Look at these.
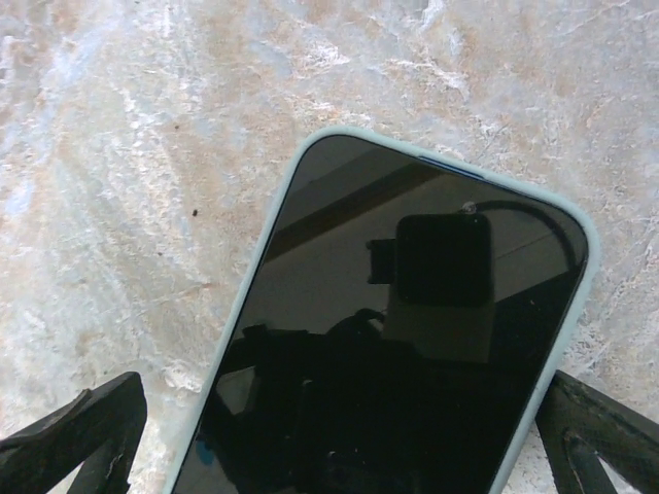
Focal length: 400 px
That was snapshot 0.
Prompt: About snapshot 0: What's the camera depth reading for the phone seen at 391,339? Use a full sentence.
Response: Measured from the camera, the phone seen at 391,339 is 98 mm away.

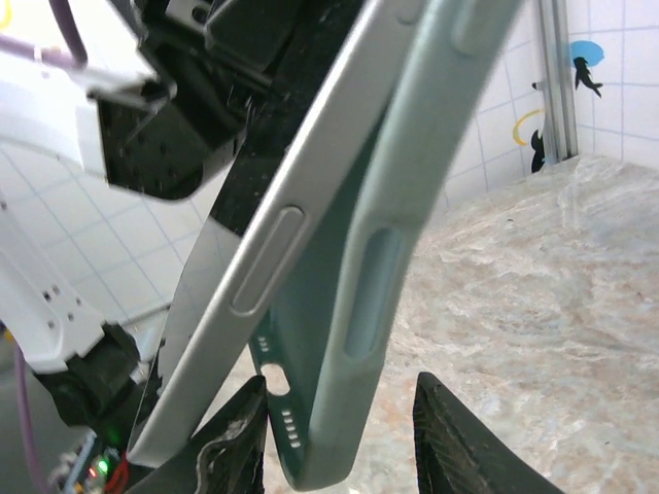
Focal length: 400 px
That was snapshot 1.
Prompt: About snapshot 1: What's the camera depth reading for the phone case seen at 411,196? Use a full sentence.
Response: The estimated depth of the phone case seen at 411,196 from the camera is 52 mm.

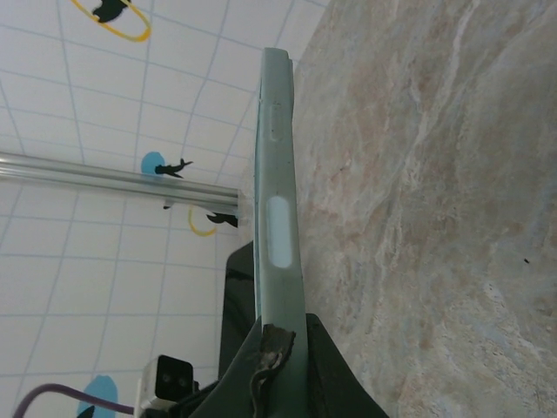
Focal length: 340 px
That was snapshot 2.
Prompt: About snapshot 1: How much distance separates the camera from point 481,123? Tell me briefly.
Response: Judging by eye, point 481,123 is 725 mm from the camera.

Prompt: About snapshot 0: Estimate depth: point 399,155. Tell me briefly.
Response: Point 399,155 lies at roughly 100 mm from the camera.

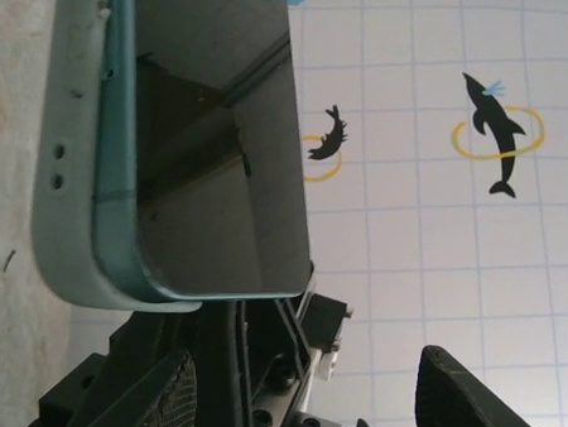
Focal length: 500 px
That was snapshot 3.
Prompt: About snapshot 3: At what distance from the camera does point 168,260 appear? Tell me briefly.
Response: The scene depth at point 168,260 is 80 mm.

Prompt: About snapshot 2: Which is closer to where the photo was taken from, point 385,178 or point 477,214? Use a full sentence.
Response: Between point 385,178 and point 477,214, the one closer to the camera is point 477,214.

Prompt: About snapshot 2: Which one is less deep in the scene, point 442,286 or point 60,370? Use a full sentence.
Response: Between point 442,286 and point 60,370, the one that comes first in depth is point 442,286.

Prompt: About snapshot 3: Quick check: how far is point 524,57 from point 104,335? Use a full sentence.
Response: Measured point to point, point 524,57 and point 104,335 are 706 mm apart.

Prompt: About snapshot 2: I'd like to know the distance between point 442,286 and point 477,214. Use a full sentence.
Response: A string stretched from point 442,286 to point 477,214 would measure 44 mm.

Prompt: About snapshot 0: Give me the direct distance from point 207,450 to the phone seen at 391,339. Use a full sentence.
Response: Going straight from point 207,450 to the phone seen at 391,339 covers 61 mm.

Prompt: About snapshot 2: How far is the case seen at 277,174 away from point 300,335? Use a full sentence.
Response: Point 300,335 lies at a distance from the case seen at 277,174 of about 43 mm.

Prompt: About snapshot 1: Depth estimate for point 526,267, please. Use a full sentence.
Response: Seen from the camera, point 526,267 lies at a depth of 498 mm.

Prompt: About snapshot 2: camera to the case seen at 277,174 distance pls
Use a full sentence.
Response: The case seen at 277,174 lies at roughly 96 mm from the camera.

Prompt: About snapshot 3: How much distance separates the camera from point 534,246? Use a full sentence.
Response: The distance between the camera and point 534,246 comes out to 672 mm.

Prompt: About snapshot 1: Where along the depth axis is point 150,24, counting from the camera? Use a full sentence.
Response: From where the picture was taken, point 150,24 is about 131 mm away.

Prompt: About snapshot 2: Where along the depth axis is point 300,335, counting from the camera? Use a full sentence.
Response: Relative to the camera, point 300,335 sits at a depth of 76 mm.

